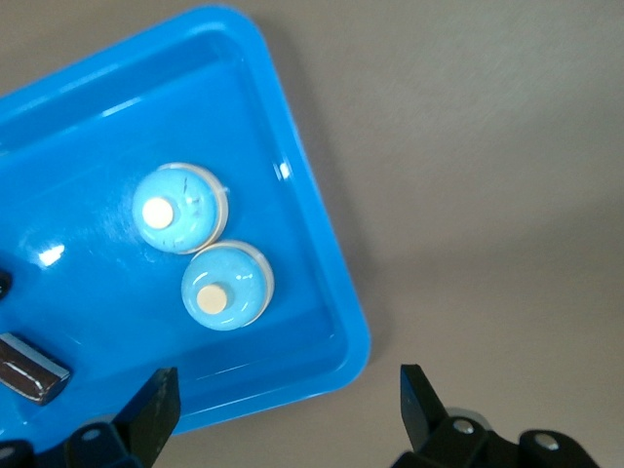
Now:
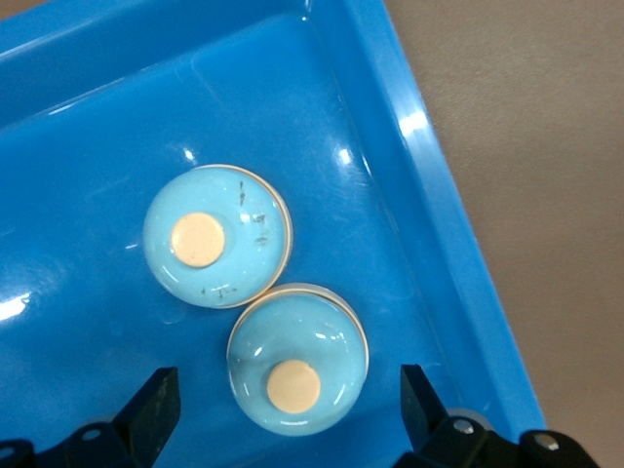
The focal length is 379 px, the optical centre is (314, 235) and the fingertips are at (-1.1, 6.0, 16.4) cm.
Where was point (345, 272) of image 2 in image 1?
[264, 233]
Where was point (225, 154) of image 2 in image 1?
[187, 154]
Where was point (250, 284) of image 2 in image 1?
[191, 239]
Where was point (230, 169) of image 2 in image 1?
[183, 168]
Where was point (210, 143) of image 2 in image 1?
[176, 147]
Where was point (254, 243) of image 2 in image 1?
[192, 216]
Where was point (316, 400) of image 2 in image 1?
[224, 307]
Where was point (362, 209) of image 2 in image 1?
[272, 193]
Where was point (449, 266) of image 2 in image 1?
[312, 240]
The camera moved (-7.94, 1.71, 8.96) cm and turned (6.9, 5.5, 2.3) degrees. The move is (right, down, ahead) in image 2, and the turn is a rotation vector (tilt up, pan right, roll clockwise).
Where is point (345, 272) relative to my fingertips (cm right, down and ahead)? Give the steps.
Match in image 1: (264, 233)
Lens distortion: small
With the camera's turn undone = (264, 233) rotated by (-6.9, -5.5, -2.3) degrees = (227, 282)
Disparity in x = 227 - 345 = -118 px
Pixels from centre = 227 - 314 = -87 px
Depth = (focal length * move right - pixels from centre * move ahead) / disparity = (379 * (-7.94) - (-87) * 8.96) / (-118) = (-3009.26 - (-779.52)) / (-118) = -2229.74 / (-118) = 18.9 cm
Right of the camera = (x - centre x) * depth / focal length = (345 - 314) * 18.9 / 379 = 1.5 cm
Down from the camera = (y - centre y) * depth / focal length = (272 - 235) * 18.9 / 379 = 1.8 cm
Offset = (right, down, depth) - fingertips = (1.5, 1.8, 18.9) - (-1.1, 6.0, 16.4) = (2.6, -4.2, 2.5) cm
Would the fingertips close on that exact spot? no
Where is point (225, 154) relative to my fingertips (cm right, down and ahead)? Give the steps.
Match in image 1: (187, 154)
Lens distortion: small
With the camera's turn undone = (187, 154) rotated by (-6.9, -5.5, -2.3) degrees = (145, 205)
Disparity in x = 145 - 225 = -80 px
Pixels from centre = 145 - 314 = -169 px
Depth = (focal length * move right - pixels from centre * move ahead) / disparity = (379 * (-7.94) - (-169) * 8.96) / (-80) = (-3009.26 - (-1514.24)) / (-80) = -1495.02 / (-80) = 18.7 cm
Right of the camera = (x - centre x) * depth / focal length = (225 - 314) * 18.7 / 379 = -4.4 cm
Down from the camera = (y - centre y) * depth / focal length = (154 - 235) * 18.7 / 379 = -4.0 cm
Offset = (right, down, depth) - fingertips = (-4.4, -4.0, 18.7) - (-1.1, 6.0, 16.4) = (-3.3, -10.0, 2.3) cm
Would the fingertips close on that exact spot? no
